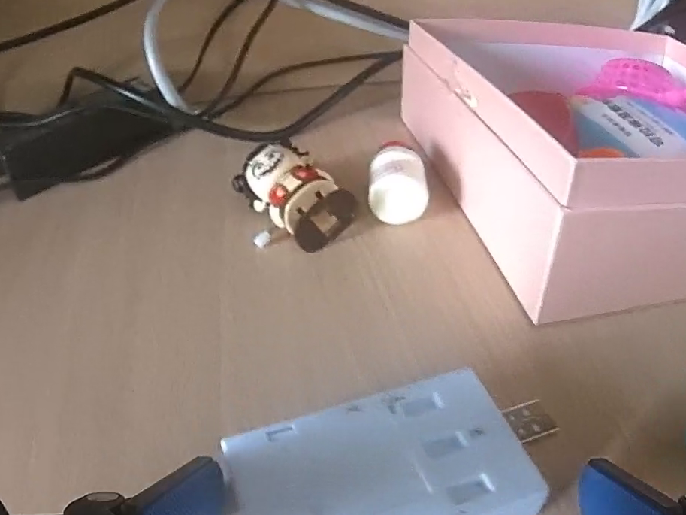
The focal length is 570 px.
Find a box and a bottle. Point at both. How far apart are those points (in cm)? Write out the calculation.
Box: pixel (659, 228), depth ≈ 18.8 cm
Bottle: pixel (397, 183), depth ≈ 24.1 cm
Offset in the image plane ≈ 9.9 cm
Depth offset = 24.1 − 18.8 = 5.3 cm
Straight-line distance = √(offset in the image plane² + depth offset²) = √(9.9² + 5.3²) = 11.2 cm
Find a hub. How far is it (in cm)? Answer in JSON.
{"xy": [382, 484], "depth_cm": 14.1}
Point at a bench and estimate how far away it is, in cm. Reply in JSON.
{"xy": [20, 356], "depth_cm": 18.9}
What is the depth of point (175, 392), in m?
0.182
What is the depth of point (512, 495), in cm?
13.9
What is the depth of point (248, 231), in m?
0.250
